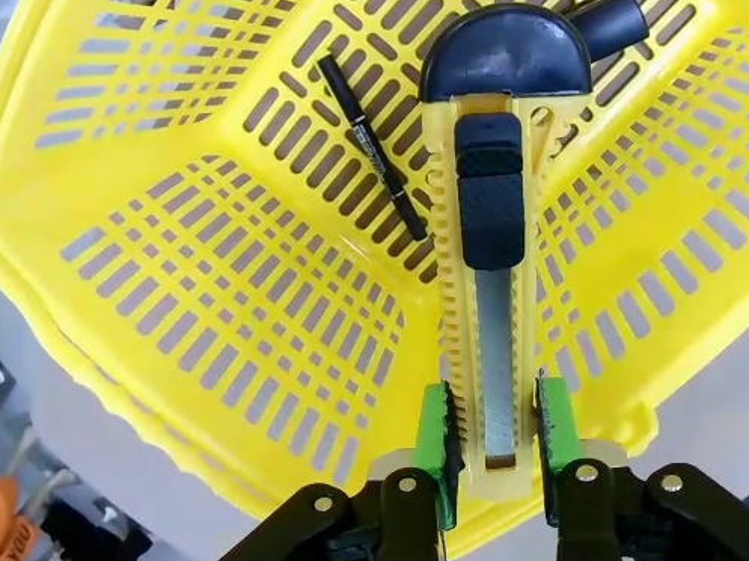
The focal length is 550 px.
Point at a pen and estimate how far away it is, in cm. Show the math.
Location: (371, 145)
Edge pixels: (324, 58), (420, 237)
Apparent size = √((420 − 324)² + (237 − 58)²) = 203 px
Real size ≈ 12.4 cm
Depth = focal length × real size ÷ apparent size = 550 × 12.4 ÷ 203 = 33.6 cm
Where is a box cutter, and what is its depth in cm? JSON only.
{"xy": [492, 239], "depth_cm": 11.9}
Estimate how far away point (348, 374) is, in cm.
27.6
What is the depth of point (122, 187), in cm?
23.6
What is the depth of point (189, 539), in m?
0.502
